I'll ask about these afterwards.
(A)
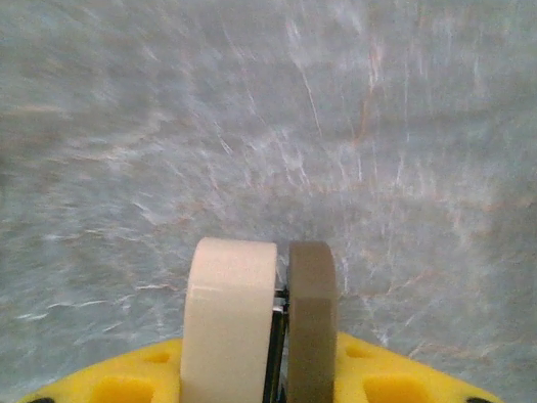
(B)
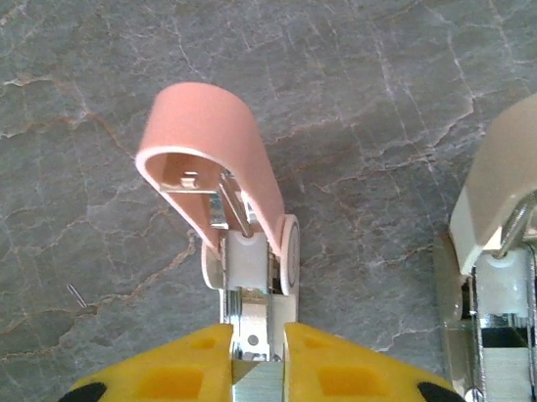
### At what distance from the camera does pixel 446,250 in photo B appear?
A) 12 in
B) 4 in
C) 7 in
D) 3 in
B) 4 in

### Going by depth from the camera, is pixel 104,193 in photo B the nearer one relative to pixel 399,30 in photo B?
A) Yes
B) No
B) No

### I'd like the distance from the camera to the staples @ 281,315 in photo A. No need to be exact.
3 in

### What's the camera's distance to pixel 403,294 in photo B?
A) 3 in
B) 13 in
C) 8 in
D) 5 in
D) 5 in

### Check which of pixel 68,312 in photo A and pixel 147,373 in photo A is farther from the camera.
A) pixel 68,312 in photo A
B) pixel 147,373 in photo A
A) pixel 68,312 in photo A

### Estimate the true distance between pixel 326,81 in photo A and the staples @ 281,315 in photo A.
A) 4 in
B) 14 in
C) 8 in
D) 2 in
A) 4 in

